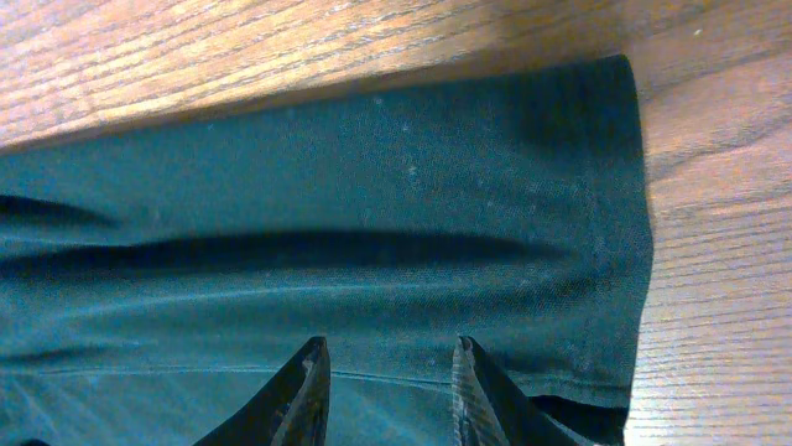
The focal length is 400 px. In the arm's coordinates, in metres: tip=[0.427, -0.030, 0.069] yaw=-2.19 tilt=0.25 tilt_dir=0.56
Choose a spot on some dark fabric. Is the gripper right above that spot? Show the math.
Dark fabric: pixel (394, 221)
Spot straight below the gripper: (435, 247)
Offset right in the image ≈ -0.018 m
Offset up in the image ≈ 0.010 m
Image right, in the arm's axes = (cos(yaw), sin(yaw)) = (cos(-2.19), sin(-2.19)) = (-0.580, -0.814)
Image up, in the arm's axes = (-sin(yaw), cos(yaw)) = (0.814, -0.580)
Move = offset right × image right + offset up × image up = -0.018 × (-0.580, -0.814) + 0.010 × (0.814, -0.580) = (0.019, 0.009) m
Goal = tip + move = (0.427, -0.030) + (0.019, 0.009) = (0.446, -0.021) m
Distance to move = √(0.019² + 0.009²) = 0.021 m
Lined up (within 0.02 m)? 0.021 ≥ 0.02, so no
